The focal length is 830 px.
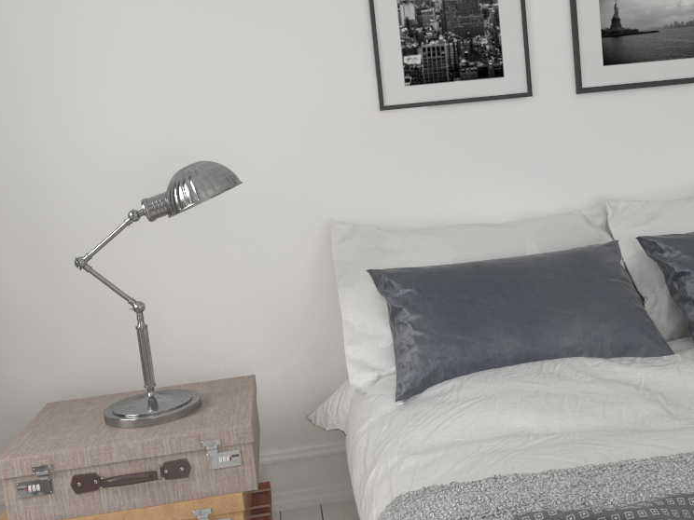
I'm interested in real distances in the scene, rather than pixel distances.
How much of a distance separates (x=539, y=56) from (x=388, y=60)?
1.77ft

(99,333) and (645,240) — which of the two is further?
(99,333)

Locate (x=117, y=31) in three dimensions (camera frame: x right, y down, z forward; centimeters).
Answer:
(-75, -75, 274)

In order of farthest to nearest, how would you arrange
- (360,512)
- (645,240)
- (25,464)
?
(645,240) > (25,464) > (360,512)

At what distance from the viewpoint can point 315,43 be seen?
280 cm

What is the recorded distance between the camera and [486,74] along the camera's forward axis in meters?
2.86

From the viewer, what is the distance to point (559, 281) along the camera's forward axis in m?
2.41

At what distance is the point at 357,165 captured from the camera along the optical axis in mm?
2868

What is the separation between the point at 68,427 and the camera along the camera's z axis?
237 centimetres

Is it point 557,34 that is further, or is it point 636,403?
point 557,34

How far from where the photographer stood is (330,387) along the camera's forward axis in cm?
295

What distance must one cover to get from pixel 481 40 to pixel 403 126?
1.33ft

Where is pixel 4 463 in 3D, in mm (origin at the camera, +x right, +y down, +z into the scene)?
(-867, 517, 2161)

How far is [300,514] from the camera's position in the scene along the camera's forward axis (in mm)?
2912

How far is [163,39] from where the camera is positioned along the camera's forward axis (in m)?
2.76

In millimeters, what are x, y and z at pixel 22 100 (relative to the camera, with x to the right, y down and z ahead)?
(-1046, -518, 2742)

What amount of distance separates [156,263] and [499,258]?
3.79 feet

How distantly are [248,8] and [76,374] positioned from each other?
1360mm

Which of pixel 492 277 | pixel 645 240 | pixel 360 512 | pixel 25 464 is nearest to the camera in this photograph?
pixel 360 512

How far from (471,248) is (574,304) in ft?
1.37

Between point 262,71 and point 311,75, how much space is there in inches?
6.4

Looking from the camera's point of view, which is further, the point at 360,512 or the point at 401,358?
the point at 401,358

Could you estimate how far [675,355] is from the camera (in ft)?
7.54
